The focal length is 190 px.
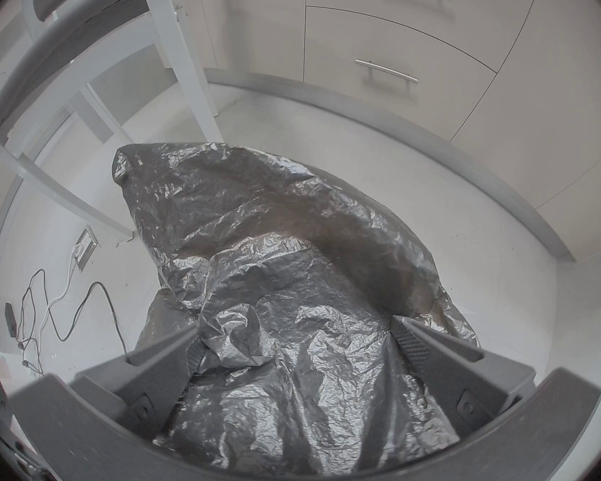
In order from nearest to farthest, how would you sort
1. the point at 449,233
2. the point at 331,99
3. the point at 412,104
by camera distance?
the point at 412,104 < the point at 449,233 < the point at 331,99

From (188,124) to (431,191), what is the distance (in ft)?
2.735

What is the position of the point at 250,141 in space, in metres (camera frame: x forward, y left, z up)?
(0.497, 0.150, 0.292)

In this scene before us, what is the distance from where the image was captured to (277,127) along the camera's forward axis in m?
0.518

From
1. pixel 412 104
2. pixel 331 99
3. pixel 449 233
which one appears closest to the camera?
pixel 412 104

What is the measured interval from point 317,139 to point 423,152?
0.352 meters

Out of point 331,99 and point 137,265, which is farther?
point 331,99

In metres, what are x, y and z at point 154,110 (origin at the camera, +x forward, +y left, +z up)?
(0.582, 0.667, 0.576)

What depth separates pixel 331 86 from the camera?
0.416m

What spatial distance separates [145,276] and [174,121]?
1.932 ft

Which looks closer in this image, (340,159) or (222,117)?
(340,159)

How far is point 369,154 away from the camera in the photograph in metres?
0.484

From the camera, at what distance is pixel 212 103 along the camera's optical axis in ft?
1.620

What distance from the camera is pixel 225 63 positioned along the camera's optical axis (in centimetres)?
46.8

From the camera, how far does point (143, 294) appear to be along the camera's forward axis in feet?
1.118

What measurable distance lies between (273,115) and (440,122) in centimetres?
50.8

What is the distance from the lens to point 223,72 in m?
0.536

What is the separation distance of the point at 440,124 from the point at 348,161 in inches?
10.58

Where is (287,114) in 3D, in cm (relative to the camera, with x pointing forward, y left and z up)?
(54.2, 4.4, 42.2)

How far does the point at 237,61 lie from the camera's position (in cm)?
44.6

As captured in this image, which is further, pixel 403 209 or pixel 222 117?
pixel 222 117

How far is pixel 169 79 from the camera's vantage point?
2.042ft

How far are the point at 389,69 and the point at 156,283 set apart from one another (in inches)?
28.49
